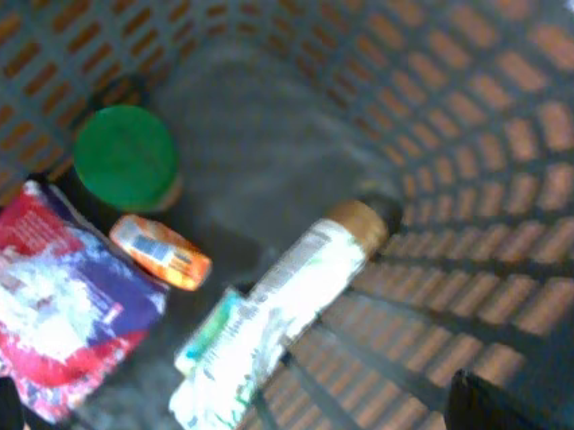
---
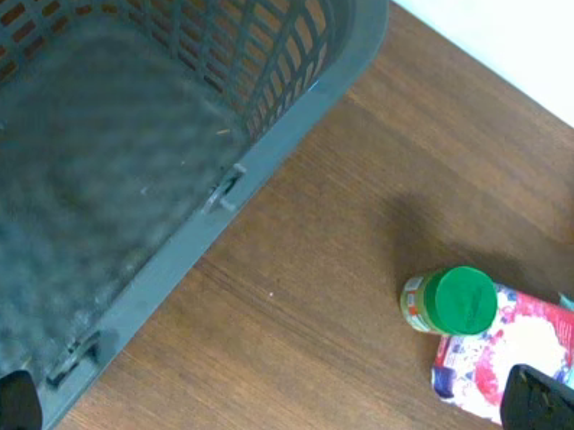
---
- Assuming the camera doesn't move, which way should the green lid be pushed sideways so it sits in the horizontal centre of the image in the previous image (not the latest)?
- Right
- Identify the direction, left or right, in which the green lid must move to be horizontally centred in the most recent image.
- Left
